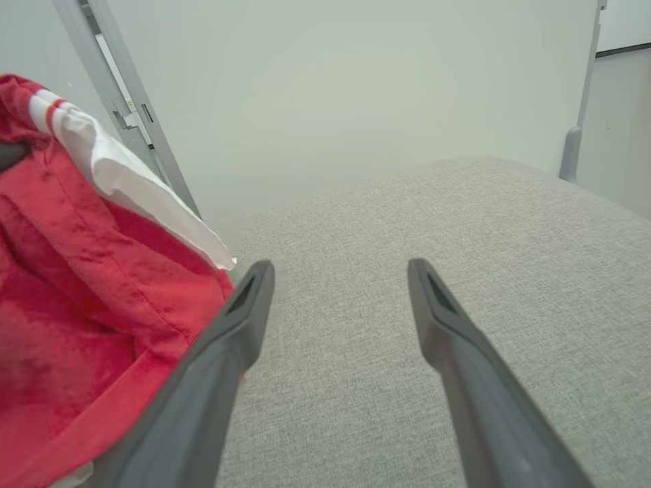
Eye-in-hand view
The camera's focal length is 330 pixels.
In this photo, of the spot at (111, 310) and the spot at (279, 55), the more distant one is the spot at (279, 55).
Of the pair the spot at (24, 293) and the spot at (295, 128), the one farther out is the spot at (295, 128).
Of the spot at (500, 81) and the spot at (270, 454), the shallower in depth is the spot at (270, 454).
From where the picture was taken, the spot at (108, 163) is about seventeen centimetres away.
A straight line from the spot at (108, 163) to the spot at (295, 128) would be fifty-seven centimetres long.
As the crow flies, the spot at (111, 310) to the spot at (279, 55) is fifty-nine centimetres.
